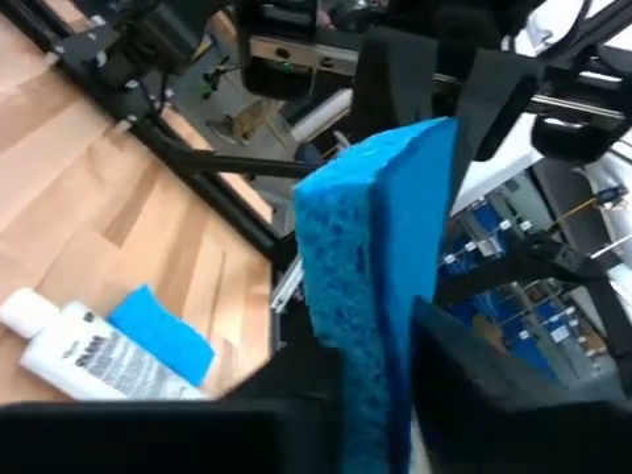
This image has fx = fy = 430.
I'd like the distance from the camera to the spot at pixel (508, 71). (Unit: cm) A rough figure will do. 17 centimeters.
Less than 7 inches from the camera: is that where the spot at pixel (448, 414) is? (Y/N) Y.
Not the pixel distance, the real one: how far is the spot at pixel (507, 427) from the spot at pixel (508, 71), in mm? 158 millimeters.
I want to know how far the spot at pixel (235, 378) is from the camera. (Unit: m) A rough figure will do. 0.49 meters.
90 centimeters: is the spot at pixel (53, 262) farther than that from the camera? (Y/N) N.
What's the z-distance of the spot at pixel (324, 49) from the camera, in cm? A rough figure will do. 19 centimeters.
